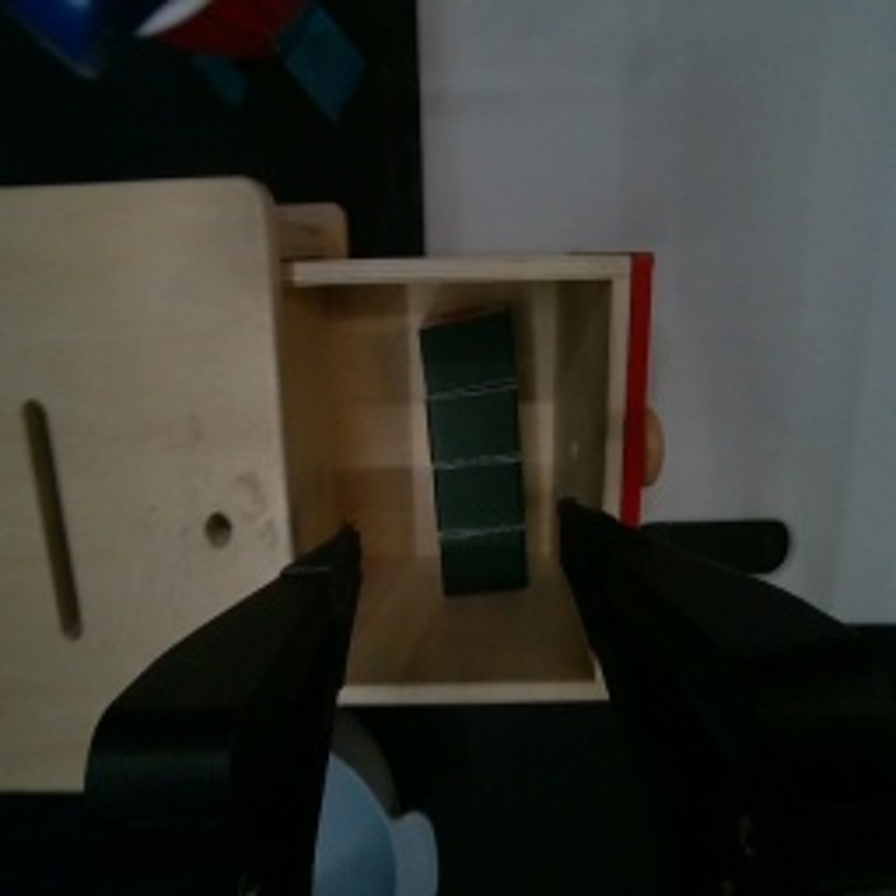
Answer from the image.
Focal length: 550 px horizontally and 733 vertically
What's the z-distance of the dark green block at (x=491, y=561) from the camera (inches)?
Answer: 8.7 inches
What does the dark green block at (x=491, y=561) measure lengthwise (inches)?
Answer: 1.3 inches
